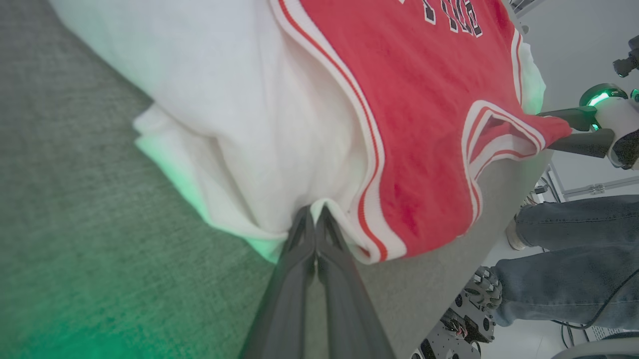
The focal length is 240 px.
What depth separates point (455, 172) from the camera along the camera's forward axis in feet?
0.53

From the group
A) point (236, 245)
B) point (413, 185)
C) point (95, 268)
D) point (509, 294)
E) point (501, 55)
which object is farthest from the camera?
point (509, 294)

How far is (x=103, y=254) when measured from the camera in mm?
63

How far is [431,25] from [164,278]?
0.23 metres

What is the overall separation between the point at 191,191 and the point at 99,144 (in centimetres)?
2.7

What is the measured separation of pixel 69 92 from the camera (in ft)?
0.21

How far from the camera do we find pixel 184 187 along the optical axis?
75 mm

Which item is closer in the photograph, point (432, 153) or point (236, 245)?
point (236, 245)

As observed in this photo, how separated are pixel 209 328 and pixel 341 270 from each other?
4.6 cm

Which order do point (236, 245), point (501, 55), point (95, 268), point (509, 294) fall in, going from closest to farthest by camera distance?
point (95, 268) → point (236, 245) → point (501, 55) → point (509, 294)

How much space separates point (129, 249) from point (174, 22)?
0.235ft

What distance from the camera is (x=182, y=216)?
0.241 feet

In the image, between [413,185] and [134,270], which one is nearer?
[134,270]

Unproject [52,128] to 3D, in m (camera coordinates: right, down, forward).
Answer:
(-0.071, -0.016, 0.061)

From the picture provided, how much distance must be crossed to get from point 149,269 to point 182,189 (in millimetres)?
25

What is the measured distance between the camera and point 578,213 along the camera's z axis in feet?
3.47

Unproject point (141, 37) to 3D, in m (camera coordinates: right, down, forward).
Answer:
(-0.055, -0.047, 0.073)

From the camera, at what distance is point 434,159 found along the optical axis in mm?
155

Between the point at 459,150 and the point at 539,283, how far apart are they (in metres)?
0.91

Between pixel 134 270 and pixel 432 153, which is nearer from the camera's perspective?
pixel 134 270

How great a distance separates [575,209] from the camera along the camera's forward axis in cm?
107.6

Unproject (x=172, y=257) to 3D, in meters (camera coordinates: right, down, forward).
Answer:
(-0.044, 0.020, 0.072)

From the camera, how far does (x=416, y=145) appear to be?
149 millimetres
